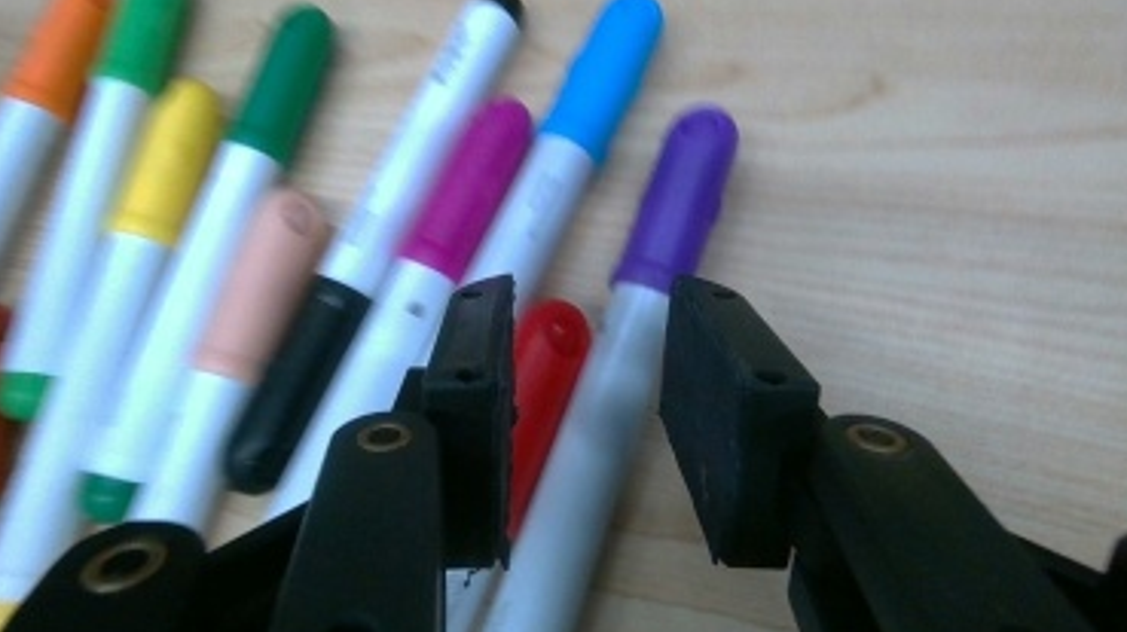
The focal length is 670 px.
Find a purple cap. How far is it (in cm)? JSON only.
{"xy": [694, 166], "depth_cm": 14.2}
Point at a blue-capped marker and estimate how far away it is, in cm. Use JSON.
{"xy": [612, 59], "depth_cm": 15.4}
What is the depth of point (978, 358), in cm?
13.2
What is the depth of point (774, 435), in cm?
7.4
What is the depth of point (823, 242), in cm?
14.6
